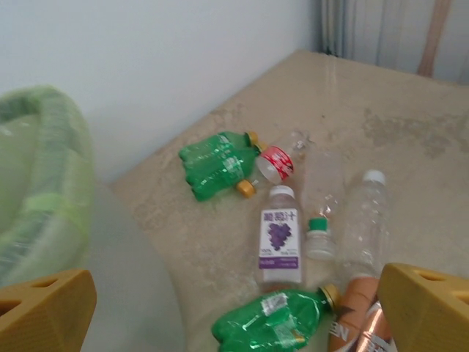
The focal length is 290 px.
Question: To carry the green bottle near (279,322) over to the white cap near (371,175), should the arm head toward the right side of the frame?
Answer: yes

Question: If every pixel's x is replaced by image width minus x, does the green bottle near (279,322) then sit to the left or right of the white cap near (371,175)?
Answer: right

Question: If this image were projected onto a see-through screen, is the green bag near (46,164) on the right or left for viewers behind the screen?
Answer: right

